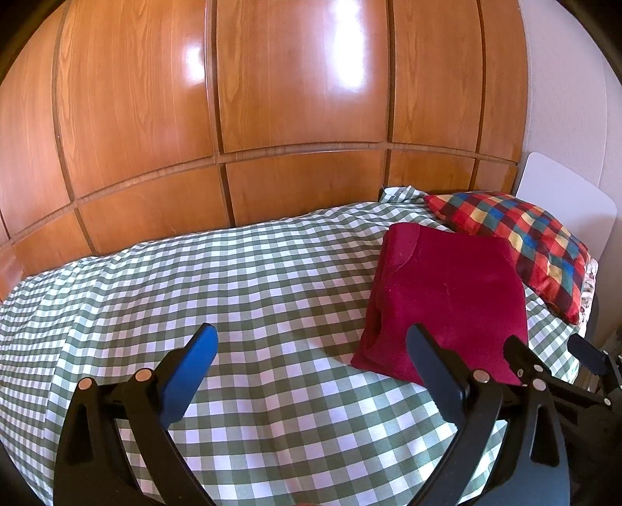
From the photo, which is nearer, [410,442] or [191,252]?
[410,442]

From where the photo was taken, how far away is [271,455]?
0.494 ft

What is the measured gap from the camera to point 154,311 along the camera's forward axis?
10.73 inches

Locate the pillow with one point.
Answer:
[517,241]

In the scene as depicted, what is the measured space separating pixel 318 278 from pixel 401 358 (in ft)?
0.59

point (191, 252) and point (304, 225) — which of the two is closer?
point (191, 252)

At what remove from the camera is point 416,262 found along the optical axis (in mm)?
260

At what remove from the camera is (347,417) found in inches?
6.97

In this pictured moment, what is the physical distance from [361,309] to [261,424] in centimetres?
17.7

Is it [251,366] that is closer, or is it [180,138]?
[251,366]

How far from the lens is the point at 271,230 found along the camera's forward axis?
0.44 meters

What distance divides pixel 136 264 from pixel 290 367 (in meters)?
0.34

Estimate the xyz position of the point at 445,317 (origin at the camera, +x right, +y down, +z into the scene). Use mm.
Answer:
(128, 54, 195)

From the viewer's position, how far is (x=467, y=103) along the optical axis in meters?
0.47

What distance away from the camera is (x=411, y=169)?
1.847ft

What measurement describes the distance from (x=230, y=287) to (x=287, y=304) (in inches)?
3.46

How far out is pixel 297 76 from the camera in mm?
364

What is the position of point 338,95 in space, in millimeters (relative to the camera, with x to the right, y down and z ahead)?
(59, -341, 408)

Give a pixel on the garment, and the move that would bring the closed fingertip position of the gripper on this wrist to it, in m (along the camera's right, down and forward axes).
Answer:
(447, 296), offset (0.142, 0.003, 0.085)
